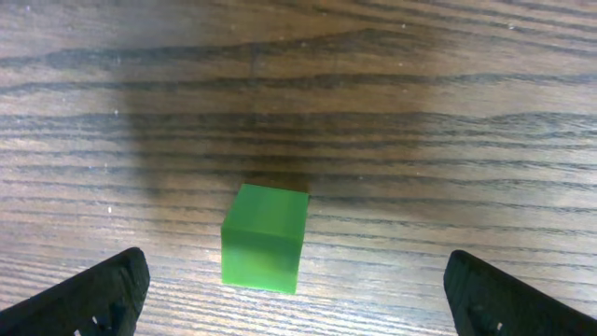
> What would the green cube at x=266, y=237 measure tip to tip in centimeters?
3.6 centimeters
> Camera-to-wooden table at x=448, y=111 range in centimeters?
9.7 centimeters
> I'd like the distance from the camera to the green cube at x=266, y=237. Answer in centimeters.
9.3 centimeters
> If you measured straight from the wooden table at x=448, y=111 to the green cube at x=266, y=237 with a ruler, what would you get in centimeters?
7.0 centimeters
> Width of the green cube at x=266, y=237 please. Answer in centimeters.
2.5 centimeters
